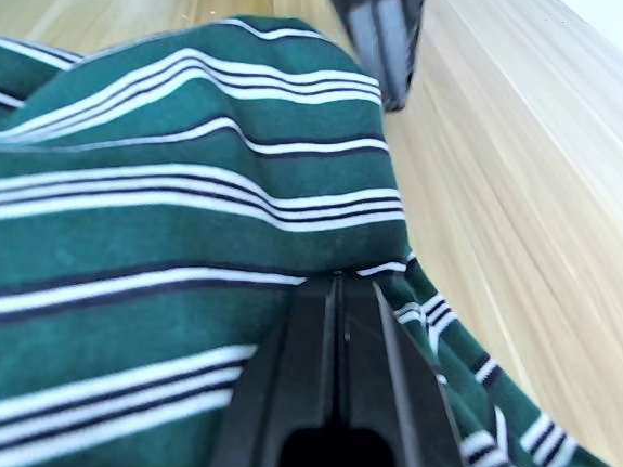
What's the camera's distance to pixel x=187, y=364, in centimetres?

about 6.9 centimetres

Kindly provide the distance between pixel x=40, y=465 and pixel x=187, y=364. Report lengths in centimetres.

about 3.1 centimetres

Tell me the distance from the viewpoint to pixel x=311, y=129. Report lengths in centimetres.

about 11.7 centimetres

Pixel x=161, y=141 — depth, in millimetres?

about 92 millimetres

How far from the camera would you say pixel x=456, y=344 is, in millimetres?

about 105 millimetres

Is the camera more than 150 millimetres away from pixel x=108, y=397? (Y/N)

N

